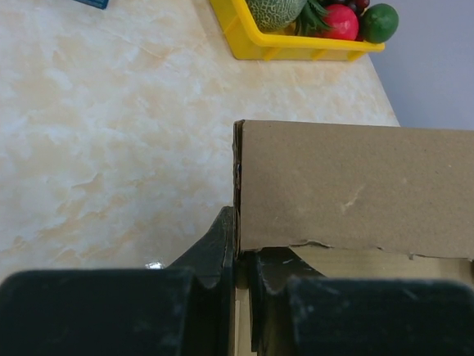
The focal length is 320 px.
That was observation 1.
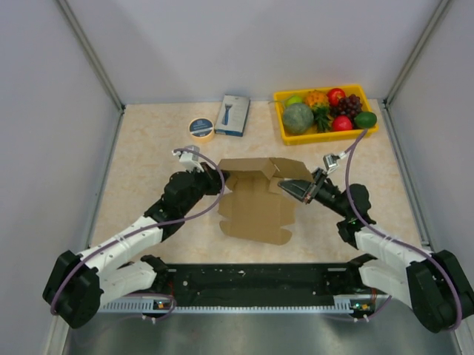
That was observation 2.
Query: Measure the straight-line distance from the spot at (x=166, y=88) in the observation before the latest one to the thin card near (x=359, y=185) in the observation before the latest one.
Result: 0.313 meters
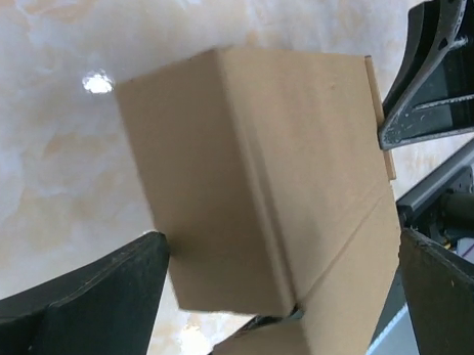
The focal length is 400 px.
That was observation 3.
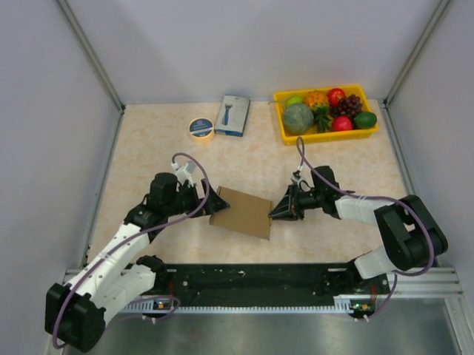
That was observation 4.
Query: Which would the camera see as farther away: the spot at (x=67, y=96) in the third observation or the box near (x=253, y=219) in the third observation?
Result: the spot at (x=67, y=96) in the third observation
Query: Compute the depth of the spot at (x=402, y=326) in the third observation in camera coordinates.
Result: 0.482 meters
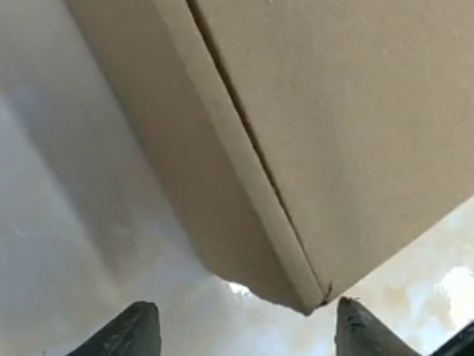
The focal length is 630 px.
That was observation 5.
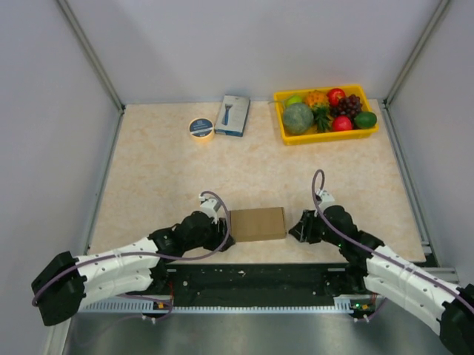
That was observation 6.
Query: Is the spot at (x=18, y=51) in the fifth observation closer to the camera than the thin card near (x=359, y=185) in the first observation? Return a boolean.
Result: false
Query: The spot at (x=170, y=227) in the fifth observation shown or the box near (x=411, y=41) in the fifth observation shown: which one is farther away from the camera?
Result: the spot at (x=170, y=227) in the fifth observation shown
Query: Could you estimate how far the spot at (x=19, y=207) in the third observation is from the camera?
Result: 0.216 meters
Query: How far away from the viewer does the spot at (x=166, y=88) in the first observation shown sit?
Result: 0.367 meters
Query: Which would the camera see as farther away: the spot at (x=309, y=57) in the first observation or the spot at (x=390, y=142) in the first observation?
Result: the spot at (x=309, y=57) in the first observation
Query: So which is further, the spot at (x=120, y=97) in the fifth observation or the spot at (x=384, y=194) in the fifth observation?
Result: the spot at (x=120, y=97) in the fifth observation
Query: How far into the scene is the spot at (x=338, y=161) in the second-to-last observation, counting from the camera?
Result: 0.119 meters
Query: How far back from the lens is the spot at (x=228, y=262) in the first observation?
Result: 0.084 meters
